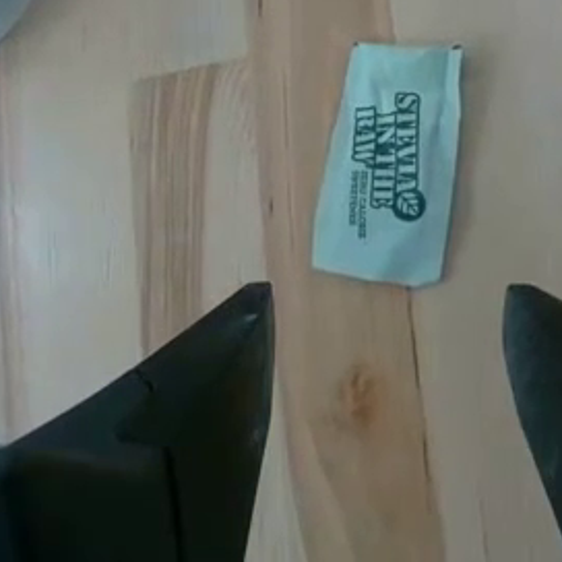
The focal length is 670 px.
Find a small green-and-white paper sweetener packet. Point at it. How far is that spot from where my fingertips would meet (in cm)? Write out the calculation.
Where the fingertips would meet: pixel (392, 314), depth ≈ 11.0 cm
Small green-and-white paper sweetener packet: pixel (387, 191), depth ≈ 17.4 cm
Ahead = object depth − fingertip depth = 17.4 − 11.0 = 6.4 cm
Right of the fingertips ≈ 0.5 cm
Down from the fingertips ≈ -2.1 cm
Distance = √(ahead² + right² + down²) = √(6.4² + 0.5² + (-2.1)²) = 6.8 cm
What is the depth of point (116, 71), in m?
0.211
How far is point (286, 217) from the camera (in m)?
0.187
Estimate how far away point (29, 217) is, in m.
0.220
